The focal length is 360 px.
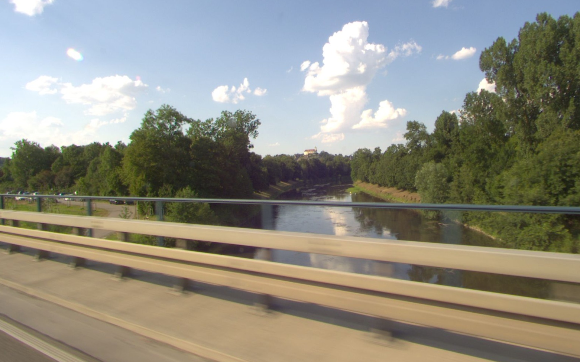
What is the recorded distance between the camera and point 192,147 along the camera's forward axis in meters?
75.8

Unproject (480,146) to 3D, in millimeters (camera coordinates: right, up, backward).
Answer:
(38015, 6676, -70695)

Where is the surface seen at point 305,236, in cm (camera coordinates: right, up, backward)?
(15, -52, -355)

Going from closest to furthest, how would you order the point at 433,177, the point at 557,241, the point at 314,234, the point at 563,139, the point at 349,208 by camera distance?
1. the point at 314,234
2. the point at 349,208
3. the point at 557,241
4. the point at 563,139
5. the point at 433,177

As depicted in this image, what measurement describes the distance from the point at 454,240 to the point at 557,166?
51.9 m

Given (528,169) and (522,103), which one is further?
(522,103)

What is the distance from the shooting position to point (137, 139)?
70.1 metres

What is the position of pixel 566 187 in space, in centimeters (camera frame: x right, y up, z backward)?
(3438, -75, -4321)

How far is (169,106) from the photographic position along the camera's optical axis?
74492 mm

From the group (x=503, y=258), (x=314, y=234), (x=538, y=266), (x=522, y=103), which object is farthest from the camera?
(x=522, y=103)

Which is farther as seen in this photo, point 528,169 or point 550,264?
point 528,169

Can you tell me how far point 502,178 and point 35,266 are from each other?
62.2 m

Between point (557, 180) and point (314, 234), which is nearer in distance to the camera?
point (314, 234)

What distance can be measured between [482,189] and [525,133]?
12.6 meters

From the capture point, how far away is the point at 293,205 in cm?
479

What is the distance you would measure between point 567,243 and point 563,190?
961 centimetres

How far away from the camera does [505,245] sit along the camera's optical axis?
46453mm

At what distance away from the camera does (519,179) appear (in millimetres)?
54551

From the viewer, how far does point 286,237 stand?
11.9ft

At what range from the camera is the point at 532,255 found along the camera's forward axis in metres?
43.5

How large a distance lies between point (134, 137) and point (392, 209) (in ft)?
240

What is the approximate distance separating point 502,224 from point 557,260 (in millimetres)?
8725

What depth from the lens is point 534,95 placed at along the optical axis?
60.7 metres
